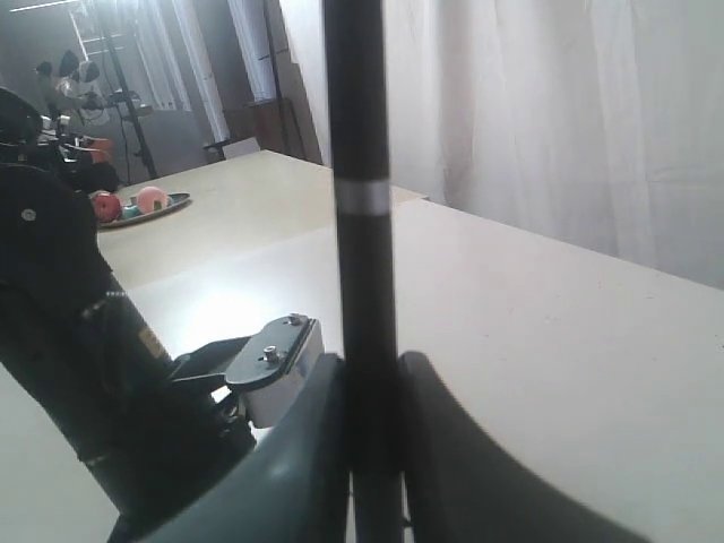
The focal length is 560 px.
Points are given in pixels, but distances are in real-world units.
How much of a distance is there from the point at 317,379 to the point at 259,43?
3.18 m

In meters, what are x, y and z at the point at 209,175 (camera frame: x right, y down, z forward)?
(-0.574, -0.271, 2.123)

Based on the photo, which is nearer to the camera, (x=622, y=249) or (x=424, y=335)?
(x=424, y=335)

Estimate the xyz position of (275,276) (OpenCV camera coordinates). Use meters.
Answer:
(-0.128, 0.044, 0.835)

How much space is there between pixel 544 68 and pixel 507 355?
1.693ft

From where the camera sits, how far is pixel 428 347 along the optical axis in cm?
53.2

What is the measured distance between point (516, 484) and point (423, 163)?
130.7 centimetres

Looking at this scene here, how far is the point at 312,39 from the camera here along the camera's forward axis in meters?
1.93

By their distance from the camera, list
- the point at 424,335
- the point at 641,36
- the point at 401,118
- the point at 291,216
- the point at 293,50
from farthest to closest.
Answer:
the point at 293,50, the point at 401,118, the point at 291,216, the point at 641,36, the point at 424,335

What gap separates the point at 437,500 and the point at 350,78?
2.43 inches

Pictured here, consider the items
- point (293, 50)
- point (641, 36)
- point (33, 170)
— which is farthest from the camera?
point (293, 50)

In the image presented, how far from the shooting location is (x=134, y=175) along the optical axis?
298.2 centimetres

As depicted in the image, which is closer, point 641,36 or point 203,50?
point 641,36

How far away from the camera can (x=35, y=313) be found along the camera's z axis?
24.8cm

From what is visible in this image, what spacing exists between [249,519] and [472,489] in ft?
0.09

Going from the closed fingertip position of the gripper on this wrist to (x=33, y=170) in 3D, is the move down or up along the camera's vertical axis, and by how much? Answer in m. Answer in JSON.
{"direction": "up", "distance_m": 0.069}

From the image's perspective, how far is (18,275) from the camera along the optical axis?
245 millimetres

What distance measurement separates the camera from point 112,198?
1581 millimetres

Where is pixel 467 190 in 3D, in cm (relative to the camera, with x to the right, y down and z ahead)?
(22.5, -11.9, 117.5)

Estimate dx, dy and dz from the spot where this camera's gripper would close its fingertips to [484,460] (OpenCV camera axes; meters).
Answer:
(0.015, -0.005, -0.044)

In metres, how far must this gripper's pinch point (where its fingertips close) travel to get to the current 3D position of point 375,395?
0.02

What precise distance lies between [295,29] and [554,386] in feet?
6.35

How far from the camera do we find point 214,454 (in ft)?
0.92

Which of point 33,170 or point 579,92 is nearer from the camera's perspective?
point 33,170

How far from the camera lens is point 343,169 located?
93mm

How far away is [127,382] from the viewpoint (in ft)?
0.86

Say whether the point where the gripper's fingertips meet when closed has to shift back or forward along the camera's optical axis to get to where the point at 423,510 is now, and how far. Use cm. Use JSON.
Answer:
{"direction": "back", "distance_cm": 4.1}
